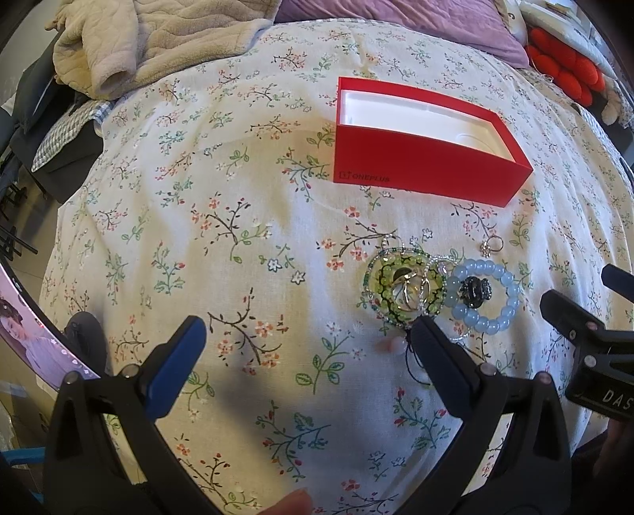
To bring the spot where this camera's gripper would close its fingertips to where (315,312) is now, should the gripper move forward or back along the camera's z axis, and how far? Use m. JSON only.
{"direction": "forward", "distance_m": 0.019}

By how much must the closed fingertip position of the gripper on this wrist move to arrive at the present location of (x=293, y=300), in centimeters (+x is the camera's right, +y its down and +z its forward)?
(-0.8, -0.2, 2.4)

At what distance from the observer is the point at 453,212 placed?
18.0cm

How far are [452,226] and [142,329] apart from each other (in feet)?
0.88

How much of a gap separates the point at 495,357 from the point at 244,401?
0.574 feet

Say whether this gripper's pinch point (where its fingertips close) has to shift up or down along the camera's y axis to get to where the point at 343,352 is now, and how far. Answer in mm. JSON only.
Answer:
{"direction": "down", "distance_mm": 27}

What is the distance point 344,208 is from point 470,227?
0.368 feet

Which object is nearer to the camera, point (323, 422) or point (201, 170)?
point (323, 422)

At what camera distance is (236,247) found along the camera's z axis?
0.17m

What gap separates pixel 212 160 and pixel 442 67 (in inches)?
16.23

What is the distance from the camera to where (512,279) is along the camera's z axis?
0.15 meters

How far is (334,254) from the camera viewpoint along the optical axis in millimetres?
168

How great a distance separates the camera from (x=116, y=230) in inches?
8.01

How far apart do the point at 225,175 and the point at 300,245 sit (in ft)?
0.34

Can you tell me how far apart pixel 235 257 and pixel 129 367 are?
11.6 centimetres

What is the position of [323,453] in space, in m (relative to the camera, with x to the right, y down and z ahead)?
(0.010, 0.120, 0.107)

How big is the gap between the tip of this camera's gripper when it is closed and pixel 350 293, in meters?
0.04

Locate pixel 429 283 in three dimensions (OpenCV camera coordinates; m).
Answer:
(0.086, 0.024, 0.156)

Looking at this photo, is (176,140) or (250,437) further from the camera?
(176,140)

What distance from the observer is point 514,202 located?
0.18 m

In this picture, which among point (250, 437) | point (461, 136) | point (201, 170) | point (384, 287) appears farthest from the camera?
point (201, 170)

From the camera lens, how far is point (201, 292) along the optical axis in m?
0.16

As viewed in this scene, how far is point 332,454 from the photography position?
106 millimetres

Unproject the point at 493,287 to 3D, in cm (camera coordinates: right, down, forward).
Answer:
(14.8, 2.9, 15.1)

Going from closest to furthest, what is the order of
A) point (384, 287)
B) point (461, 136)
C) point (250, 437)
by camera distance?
point (250, 437) → point (384, 287) → point (461, 136)

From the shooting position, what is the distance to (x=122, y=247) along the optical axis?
0.19 m
